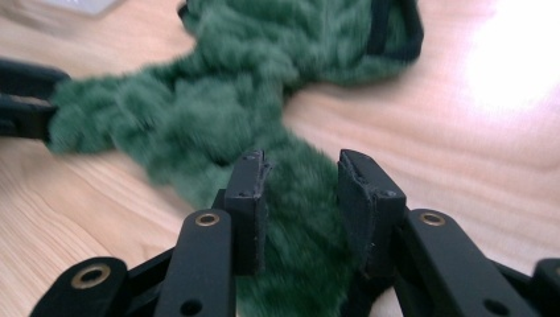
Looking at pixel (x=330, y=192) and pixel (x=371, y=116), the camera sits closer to pixel (x=330, y=192).
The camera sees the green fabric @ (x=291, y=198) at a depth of 107 millimetres.
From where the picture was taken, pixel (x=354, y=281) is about 90 millimetres away.
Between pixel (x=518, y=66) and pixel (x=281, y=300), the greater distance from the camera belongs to pixel (x=518, y=66).
